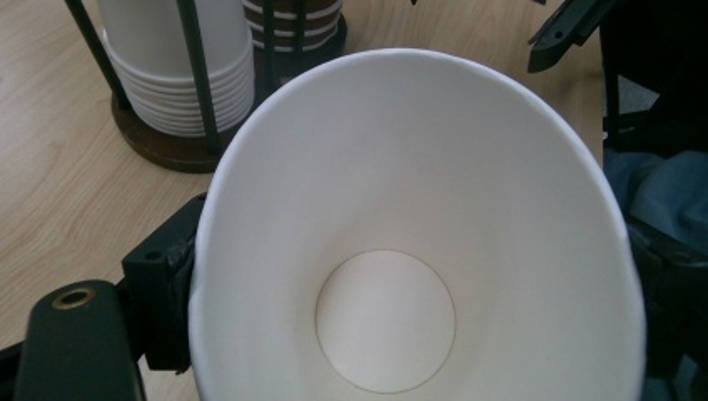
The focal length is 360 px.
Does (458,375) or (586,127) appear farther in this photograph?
(586,127)

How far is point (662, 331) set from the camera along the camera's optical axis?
6.6 centimetres

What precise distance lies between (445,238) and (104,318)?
10.2 centimetres

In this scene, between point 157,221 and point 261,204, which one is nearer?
point 261,204

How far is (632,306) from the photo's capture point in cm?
6.8

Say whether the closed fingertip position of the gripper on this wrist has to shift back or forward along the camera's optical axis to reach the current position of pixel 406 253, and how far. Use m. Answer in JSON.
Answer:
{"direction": "forward", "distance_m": 0.046}

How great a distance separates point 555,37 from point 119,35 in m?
0.198

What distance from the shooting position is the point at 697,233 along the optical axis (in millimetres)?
258

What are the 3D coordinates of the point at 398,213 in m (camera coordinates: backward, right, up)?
(-0.132, 0.016, -0.004)

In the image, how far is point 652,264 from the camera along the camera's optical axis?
6.6cm

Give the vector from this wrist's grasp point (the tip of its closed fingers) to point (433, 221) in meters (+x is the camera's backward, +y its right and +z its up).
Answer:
(-0.015, 0.018, -0.005)

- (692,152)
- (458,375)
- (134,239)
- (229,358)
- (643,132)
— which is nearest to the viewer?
(229,358)

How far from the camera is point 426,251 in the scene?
146 millimetres

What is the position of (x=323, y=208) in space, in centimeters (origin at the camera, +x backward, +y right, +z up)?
(-11.1, -0.9, -0.2)

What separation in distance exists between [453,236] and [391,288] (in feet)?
0.139

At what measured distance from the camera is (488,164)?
0.307 ft

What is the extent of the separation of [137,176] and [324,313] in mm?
148

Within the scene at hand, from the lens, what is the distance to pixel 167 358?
0.069 metres

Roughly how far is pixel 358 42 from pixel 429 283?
9.37 inches

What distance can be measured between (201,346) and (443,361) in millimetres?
101

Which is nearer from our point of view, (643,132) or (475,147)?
(475,147)

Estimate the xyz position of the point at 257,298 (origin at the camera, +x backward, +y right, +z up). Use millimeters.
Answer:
(-88, -23, -24)

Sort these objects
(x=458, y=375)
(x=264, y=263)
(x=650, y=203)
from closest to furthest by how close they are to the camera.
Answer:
(x=264, y=263)
(x=458, y=375)
(x=650, y=203)

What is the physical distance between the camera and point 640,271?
69mm

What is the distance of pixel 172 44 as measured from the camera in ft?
0.554

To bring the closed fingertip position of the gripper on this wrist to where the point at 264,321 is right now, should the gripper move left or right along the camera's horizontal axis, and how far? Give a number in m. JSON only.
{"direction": "left", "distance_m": 0.032}

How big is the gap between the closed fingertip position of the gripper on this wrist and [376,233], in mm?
36
